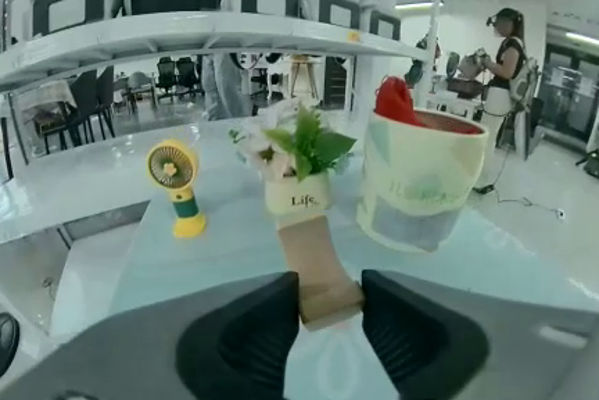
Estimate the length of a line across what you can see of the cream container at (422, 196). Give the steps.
True size ≈ 15.4 cm
Edges: (363, 153), (466, 200)
Apparent size = √((466 − 363)² + (200 − 153)²) = 113 px
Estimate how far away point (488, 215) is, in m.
1.427
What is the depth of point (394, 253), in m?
0.295
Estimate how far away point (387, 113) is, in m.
0.257
